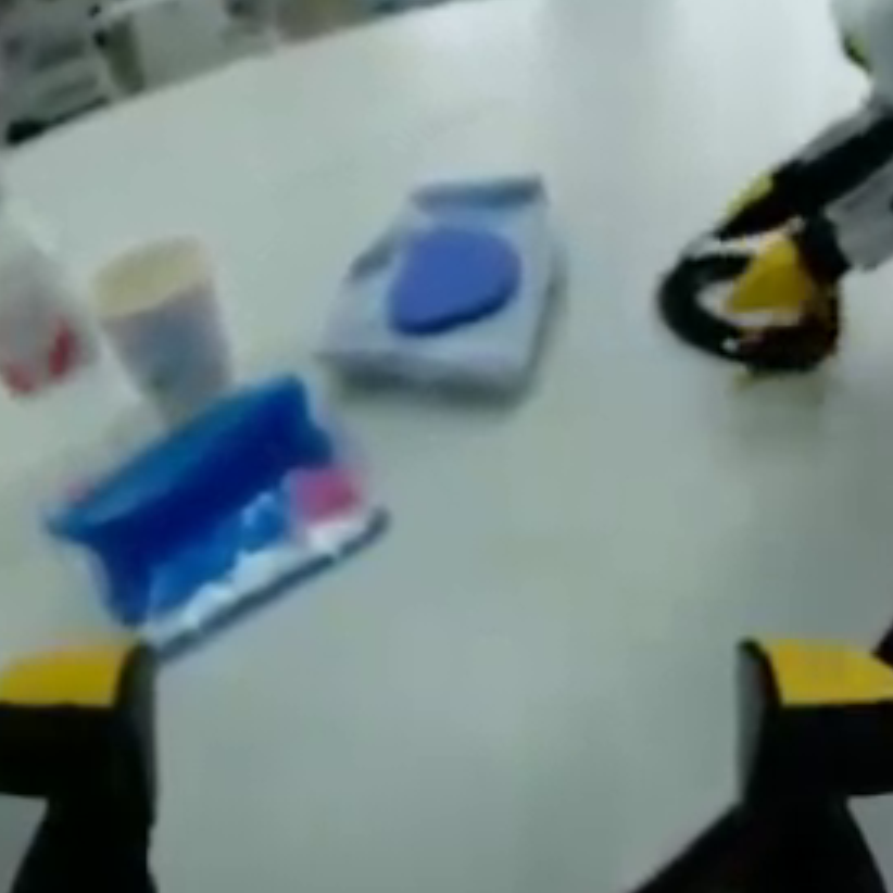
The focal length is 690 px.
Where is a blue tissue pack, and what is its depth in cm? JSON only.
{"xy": [448, 298], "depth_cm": 39.4}
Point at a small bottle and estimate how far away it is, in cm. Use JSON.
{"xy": [21, 304], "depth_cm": 26.7}
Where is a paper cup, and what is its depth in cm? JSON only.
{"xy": [158, 304], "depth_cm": 30.2}
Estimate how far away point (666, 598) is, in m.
0.24
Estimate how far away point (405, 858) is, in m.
0.18
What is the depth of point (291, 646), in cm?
24.4
